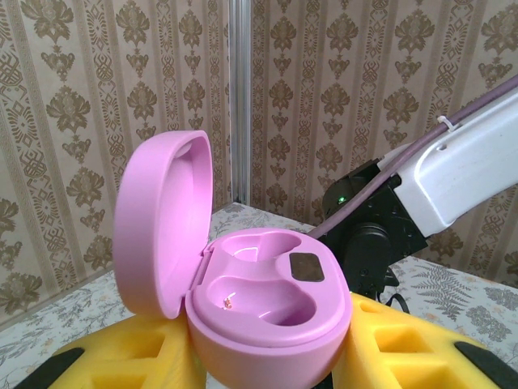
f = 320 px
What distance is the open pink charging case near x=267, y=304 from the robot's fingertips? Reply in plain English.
Straight-line range from the fingertips to the open pink charging case near x=267, y=304: 17mm.
